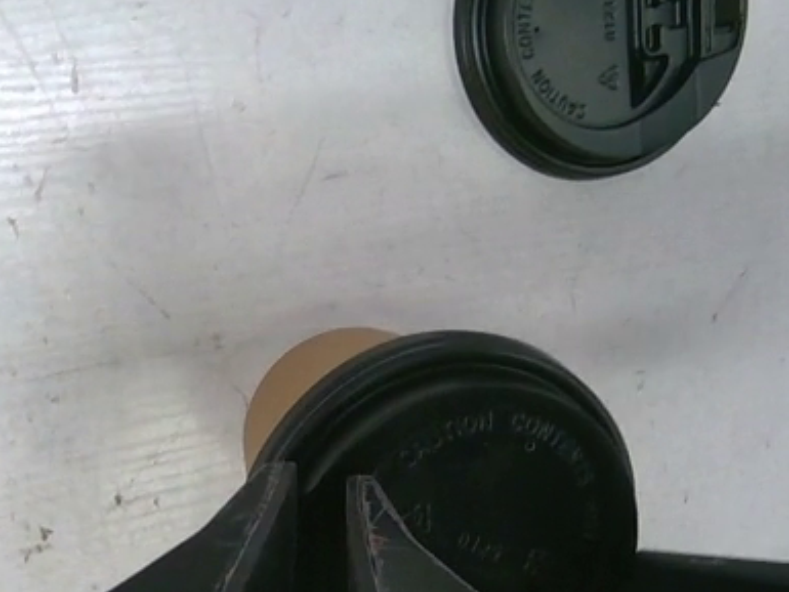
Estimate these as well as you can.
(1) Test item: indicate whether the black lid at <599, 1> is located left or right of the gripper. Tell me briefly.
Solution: Right, that's it.
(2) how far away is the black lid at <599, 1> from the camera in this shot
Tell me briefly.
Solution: About 22.8 cm.
